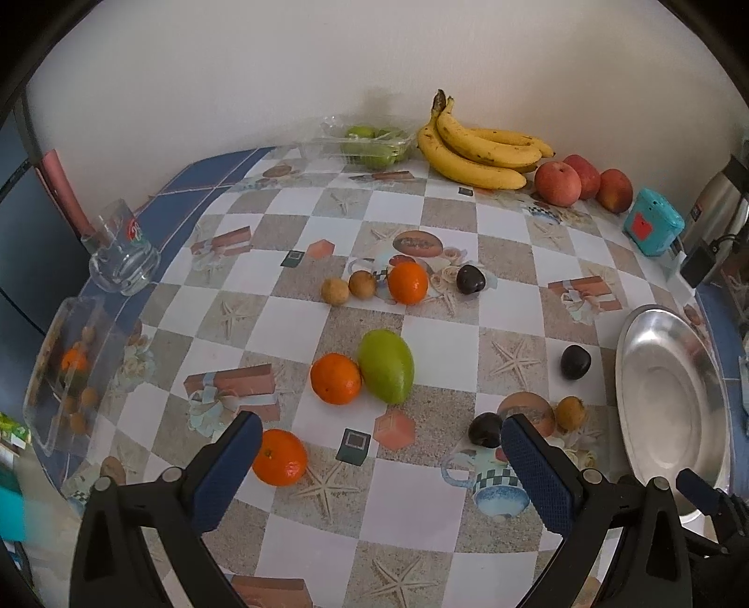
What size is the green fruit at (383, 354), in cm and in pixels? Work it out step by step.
Actual size ≈ 5.5 cm
Endpoints: (375, 329), (399, 403)
Size in pixels = √((399 − 375)² + (403 − 329)²) = 78 px
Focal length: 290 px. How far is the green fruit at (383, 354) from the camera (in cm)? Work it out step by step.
Depth = focal length × actual size / size in pixels = 290 × 5.5 / 78 = 20.4 cm
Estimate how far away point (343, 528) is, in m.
0.164
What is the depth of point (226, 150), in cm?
50.2
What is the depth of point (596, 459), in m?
0.171
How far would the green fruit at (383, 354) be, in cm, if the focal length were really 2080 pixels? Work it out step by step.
Depth = focal length × actual size / size in pixels = 2080 × 5.5 / 78 = 146.7 cm
